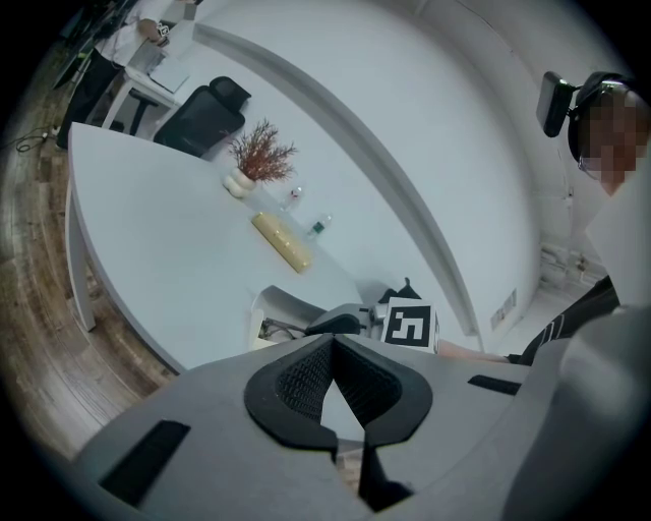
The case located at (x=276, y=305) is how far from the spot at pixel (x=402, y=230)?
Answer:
108.4 cm
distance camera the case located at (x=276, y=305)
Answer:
24.1 cm
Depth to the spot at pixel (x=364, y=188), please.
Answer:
97.4 cm
